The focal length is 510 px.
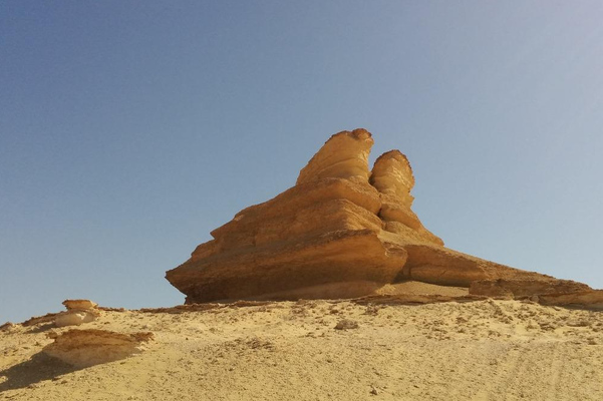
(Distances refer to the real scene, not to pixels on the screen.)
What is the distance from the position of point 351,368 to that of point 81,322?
8419 millimetres

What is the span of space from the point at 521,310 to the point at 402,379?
672cm

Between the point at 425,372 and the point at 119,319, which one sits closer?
the point at 425,372

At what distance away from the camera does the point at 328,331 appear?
11.9 m

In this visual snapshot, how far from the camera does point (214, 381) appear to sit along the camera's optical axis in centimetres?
882

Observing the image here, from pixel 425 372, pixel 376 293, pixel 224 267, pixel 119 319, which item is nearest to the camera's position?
pixel 425 372

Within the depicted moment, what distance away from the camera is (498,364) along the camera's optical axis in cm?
898

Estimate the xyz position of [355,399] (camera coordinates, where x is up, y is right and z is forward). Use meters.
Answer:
(-3.02, 0.82, 7.78)

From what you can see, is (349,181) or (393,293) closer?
(393,293)

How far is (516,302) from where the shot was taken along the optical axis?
47.5 feet

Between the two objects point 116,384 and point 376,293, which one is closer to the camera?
point 116,384

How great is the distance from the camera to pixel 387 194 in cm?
2696

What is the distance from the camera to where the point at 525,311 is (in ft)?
44.6

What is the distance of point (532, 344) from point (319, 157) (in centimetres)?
2007

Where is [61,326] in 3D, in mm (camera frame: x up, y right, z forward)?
(-3360, -6382, 13868)

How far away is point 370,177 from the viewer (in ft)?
97.1

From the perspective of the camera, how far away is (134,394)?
8706 mm

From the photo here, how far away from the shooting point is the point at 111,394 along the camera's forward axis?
878cm

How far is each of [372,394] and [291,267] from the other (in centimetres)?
1281

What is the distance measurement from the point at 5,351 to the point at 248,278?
1088 cm

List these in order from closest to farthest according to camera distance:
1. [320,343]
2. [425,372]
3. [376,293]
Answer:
1. [425,372]
2. [320,343]
3. [376,293]

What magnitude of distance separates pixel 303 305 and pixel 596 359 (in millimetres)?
8357

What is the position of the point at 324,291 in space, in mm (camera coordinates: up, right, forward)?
(-3429, 878, 19354)
